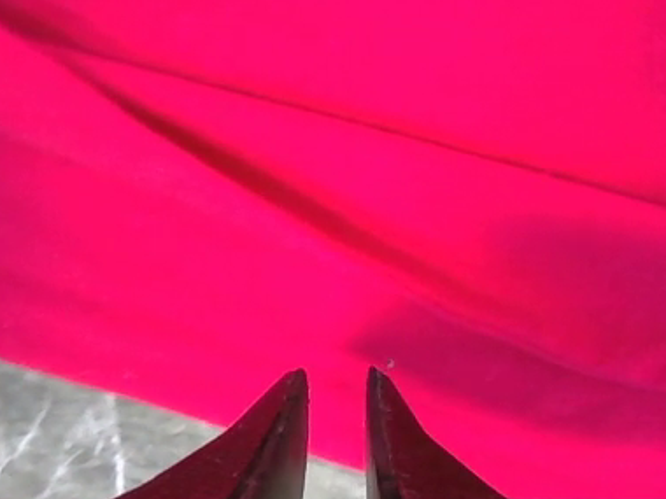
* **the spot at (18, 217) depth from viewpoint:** 17.6cm.
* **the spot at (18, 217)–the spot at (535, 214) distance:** 12.6cm.
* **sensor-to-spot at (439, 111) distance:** 13.5cm.
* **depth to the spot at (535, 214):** 13.9cm.
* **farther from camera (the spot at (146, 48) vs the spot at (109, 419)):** The spot at (109, 419).
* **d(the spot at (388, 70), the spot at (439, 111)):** 1.2cm.
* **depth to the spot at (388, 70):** 13.5cm.
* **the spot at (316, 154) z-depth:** 14.5cm.
